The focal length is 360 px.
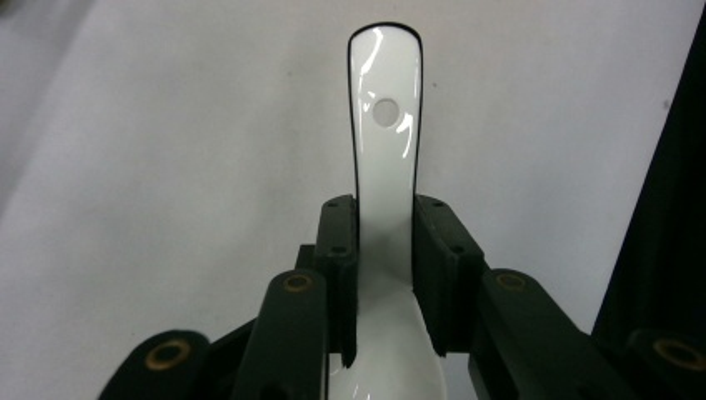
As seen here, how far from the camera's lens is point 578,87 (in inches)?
5.58

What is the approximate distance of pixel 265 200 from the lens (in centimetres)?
13.1

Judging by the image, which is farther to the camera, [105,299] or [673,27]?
[673,27]

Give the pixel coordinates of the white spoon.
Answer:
(383, 132)

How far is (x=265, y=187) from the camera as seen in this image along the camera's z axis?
0.430ft

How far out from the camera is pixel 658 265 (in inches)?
5.53

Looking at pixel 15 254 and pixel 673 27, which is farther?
pixel 673 27

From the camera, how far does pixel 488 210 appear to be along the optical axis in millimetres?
136

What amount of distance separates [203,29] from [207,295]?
0.322 feet

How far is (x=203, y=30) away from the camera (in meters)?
0.135

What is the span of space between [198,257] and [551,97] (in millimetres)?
146

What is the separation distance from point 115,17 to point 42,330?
11.4 centimetres

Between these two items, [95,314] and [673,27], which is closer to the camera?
[95,314]

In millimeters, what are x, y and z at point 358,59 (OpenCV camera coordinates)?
(1, -29, 75)

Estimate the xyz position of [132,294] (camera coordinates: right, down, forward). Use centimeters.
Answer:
(-7.7, 3.3, 12.5)

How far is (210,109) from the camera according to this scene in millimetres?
132

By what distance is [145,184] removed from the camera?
0.129 m

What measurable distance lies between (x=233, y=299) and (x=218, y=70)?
0.083 metres
